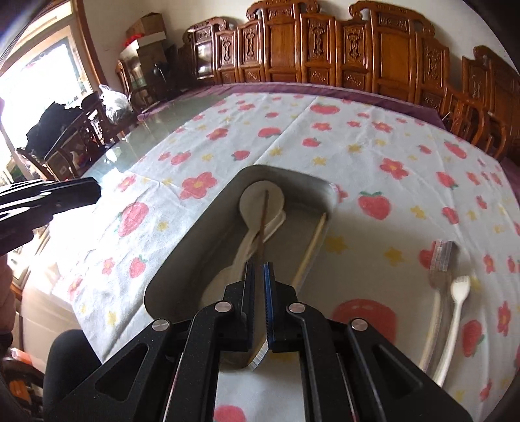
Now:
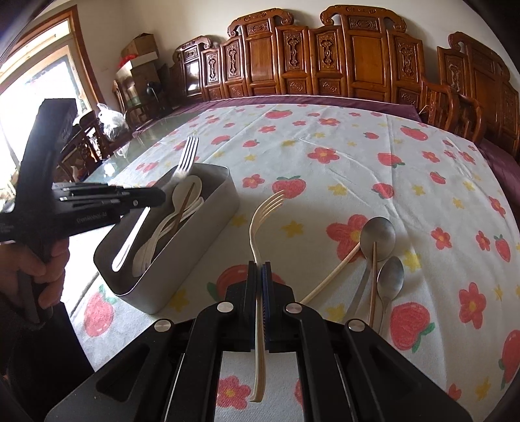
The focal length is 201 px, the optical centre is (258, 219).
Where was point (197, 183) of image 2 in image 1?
[273, 192]
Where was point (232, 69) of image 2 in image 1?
[250, 53]
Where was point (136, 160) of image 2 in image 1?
[155, 148]
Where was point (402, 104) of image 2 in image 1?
[425, 106]
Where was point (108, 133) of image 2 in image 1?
[110, 116]
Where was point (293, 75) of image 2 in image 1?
[316, 64]
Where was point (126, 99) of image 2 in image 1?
[131, 80]
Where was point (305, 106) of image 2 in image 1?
[349, 103]
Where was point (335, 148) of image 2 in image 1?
[401, 161]
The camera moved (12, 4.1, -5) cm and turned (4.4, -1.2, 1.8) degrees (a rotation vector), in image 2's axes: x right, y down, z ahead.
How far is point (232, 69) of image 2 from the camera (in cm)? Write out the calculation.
Same point in image 1: (250, 53)
Lens distortion: too large to triangulate
Estimated depth ≈ 118.3 cm
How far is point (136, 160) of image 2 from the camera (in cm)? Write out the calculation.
Same point in image 1: (155, 148)
Lens distortion: too large to triangulate
Estimated depth ≈ 53.8 cm
